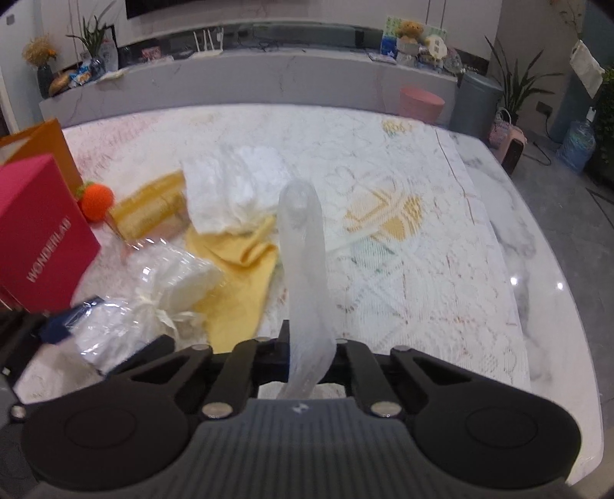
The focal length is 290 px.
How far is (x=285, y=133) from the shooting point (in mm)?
379

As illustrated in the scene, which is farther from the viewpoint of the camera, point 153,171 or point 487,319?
point 153,171

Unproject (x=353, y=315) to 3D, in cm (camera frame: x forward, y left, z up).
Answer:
(20.6, -3.7, -4.1)

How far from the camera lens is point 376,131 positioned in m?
0.40

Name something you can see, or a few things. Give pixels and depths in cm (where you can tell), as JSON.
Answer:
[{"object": "lace-covered table", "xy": [441, 268]}, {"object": "translucent white pouch", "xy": [305, 268]}, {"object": "yellow cloth", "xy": [238, 276], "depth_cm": 22.2}]

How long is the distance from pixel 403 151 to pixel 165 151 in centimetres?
33.3

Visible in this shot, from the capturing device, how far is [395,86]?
1288mm

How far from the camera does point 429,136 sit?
1.335 feet

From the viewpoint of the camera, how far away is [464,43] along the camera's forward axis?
45.94 inches

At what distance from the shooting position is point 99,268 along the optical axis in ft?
0.73

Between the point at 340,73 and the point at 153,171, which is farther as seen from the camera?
the point at 340,73

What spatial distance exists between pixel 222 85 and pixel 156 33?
0.72 meters

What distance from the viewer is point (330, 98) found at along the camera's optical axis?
4.581 ft

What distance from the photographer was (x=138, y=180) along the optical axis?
0.31 meters

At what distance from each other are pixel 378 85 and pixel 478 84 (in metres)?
0.54

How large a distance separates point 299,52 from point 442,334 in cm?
159.1

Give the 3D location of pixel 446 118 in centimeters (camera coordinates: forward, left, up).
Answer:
(134.9, -81.6, 80.0)

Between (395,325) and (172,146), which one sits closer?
(395,325)
